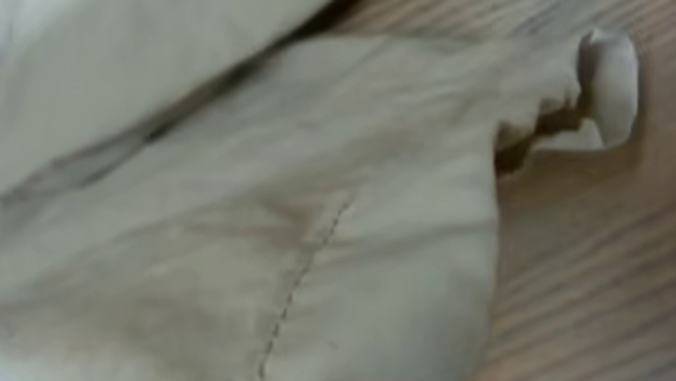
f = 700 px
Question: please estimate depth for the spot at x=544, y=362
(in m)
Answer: 0.32 m

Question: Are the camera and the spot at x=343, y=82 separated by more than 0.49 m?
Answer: no

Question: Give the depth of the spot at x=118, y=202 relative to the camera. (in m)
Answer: 0.33 m

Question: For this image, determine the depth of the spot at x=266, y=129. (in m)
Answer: 0.30 m

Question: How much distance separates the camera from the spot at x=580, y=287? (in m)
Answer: 0.31 m

